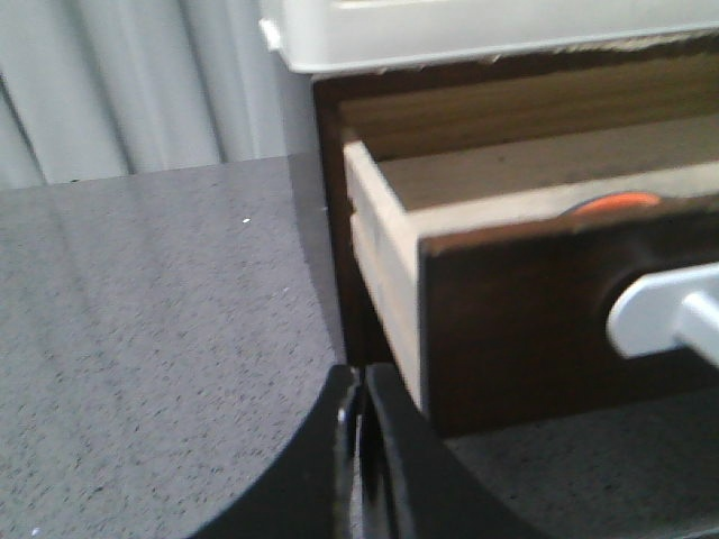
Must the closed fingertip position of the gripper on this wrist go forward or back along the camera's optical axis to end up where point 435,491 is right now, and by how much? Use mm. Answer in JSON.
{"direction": "back", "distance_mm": 46}

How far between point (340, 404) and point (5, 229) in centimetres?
65.6

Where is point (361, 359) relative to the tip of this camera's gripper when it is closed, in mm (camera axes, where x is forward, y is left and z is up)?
(208, -1, -33)

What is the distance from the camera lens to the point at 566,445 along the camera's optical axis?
0.316 metres

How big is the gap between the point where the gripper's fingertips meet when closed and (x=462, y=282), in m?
0.051

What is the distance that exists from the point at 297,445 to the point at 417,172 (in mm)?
288

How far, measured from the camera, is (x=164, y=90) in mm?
701

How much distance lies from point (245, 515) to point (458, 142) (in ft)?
1.120

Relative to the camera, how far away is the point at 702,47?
0.282 m

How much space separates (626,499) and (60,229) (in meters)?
0.584

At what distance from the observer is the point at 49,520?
11.68 inches

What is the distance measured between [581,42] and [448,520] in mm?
265

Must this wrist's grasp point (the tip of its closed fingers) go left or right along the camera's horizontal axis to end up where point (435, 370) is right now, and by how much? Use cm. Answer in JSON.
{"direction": "right", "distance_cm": 2.3}

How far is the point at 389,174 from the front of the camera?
13.88 inches

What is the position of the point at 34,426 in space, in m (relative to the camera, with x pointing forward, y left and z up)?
(0.358, 0.208, -0.114)

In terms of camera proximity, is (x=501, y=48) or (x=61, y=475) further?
(x=61, y=475)

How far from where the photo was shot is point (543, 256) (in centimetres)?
15.3

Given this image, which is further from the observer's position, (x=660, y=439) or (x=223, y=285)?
(x=223, y=285)

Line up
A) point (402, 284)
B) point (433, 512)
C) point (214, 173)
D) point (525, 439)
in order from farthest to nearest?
point (214, 173) → point (525, 439) → point (402, 284) → point (433, 512)

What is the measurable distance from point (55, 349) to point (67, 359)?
0.020 meters

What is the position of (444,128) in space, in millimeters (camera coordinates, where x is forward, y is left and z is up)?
(369, -56, 79)

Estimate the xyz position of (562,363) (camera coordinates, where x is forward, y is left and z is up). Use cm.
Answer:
(17.5, -6.3, -3.6)

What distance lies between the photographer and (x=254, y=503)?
66 mm

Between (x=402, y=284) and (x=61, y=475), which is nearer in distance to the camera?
(x=402, y=284)

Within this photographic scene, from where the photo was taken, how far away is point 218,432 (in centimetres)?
34.2

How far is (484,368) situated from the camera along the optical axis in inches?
6.69

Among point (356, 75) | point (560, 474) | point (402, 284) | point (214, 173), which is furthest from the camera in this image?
point (214, 173)
